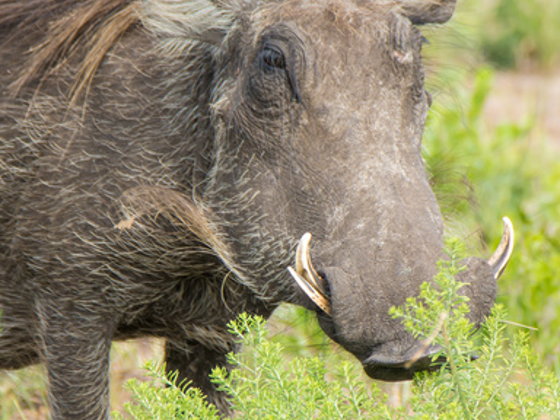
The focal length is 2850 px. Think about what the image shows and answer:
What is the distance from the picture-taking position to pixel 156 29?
18.7 feet

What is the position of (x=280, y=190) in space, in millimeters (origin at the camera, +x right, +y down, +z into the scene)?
(1, -36, 5231)

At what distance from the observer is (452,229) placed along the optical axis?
20.8 ft

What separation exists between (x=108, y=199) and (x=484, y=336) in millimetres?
996

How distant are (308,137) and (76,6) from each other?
1.03 m

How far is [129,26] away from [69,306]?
0.65m

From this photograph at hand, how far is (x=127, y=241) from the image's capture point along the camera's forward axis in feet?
18.3

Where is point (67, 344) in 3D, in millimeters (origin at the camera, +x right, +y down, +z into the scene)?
(-424, 269, 5682)

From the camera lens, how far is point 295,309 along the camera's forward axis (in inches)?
243

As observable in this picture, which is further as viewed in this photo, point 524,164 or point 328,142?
point 524,164

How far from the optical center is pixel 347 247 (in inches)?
193

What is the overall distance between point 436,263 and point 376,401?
0.33m

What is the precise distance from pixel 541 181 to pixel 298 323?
3.29m

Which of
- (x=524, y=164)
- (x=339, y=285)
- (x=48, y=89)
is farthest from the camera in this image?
(x=524, y=164)

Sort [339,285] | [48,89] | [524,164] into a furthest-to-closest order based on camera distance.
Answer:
[524,164] > [48,89] > [339,285]

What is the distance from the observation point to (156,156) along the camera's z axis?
5680 millimetres

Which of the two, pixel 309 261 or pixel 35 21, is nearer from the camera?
pixel 309 261

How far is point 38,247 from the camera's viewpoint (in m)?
5.75

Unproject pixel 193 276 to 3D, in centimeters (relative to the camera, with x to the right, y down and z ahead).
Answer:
(-18, 14, 586)

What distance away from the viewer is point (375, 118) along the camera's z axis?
17.1 feet

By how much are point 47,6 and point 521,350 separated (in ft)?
5.97

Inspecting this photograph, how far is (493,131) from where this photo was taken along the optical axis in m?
10.1

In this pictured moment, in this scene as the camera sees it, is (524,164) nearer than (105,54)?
No
